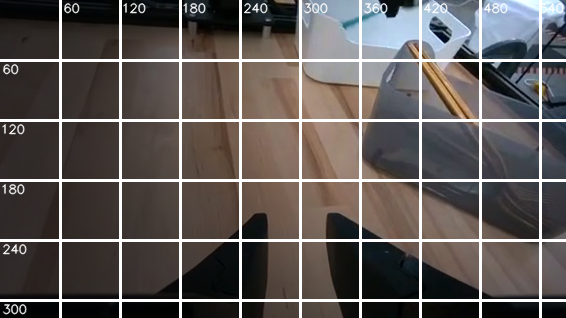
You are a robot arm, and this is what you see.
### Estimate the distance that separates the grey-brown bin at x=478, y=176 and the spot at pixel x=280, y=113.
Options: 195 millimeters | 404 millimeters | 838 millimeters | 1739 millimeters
195 millimeters

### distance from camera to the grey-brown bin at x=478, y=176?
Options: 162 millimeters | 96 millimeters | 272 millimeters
272 millimeters

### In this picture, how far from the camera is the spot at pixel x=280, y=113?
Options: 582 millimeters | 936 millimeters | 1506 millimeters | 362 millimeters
362 millimeters

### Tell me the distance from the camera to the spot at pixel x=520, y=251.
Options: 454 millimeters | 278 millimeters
278 millimeters

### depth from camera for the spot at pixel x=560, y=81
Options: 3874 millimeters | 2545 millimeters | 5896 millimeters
2545 millimeters

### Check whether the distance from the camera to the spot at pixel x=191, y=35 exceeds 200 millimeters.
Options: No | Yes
Yes

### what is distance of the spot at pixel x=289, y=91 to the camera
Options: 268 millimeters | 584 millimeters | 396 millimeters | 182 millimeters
396 millimeters

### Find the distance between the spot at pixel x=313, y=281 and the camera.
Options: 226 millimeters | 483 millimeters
226 millimeters

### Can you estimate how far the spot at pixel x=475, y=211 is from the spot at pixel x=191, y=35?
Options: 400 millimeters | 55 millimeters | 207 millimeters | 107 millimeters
400 millimeters

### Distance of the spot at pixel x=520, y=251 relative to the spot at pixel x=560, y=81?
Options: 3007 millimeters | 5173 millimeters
3007 millimeters

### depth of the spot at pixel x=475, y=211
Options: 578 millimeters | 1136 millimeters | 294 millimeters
294 millimeters

